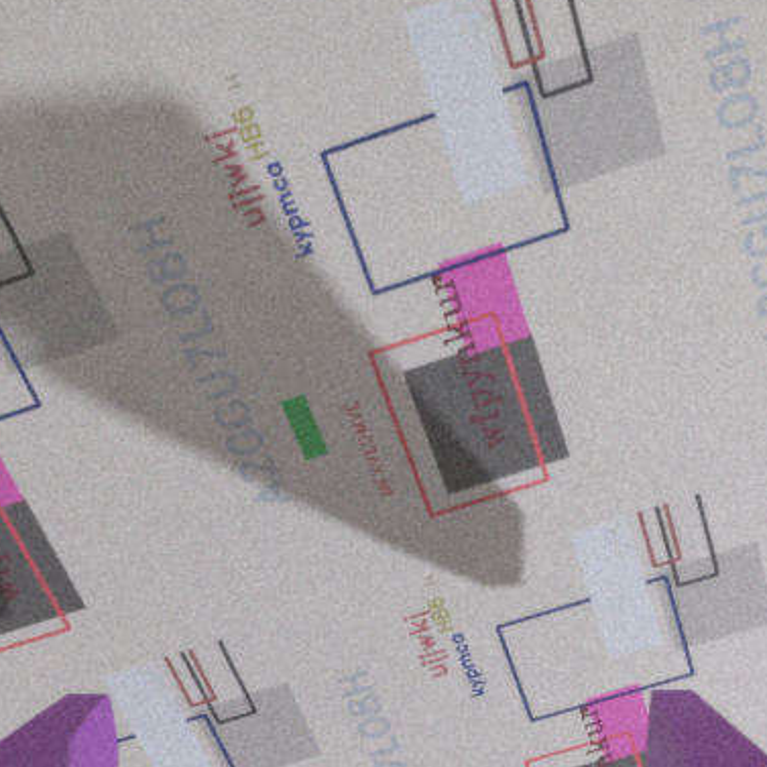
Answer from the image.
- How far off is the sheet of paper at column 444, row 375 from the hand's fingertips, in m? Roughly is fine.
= 0.05
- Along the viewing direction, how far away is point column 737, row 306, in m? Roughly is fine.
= 0.15
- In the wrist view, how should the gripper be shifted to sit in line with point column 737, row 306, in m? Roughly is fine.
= right by 0.05 / up by 0.06
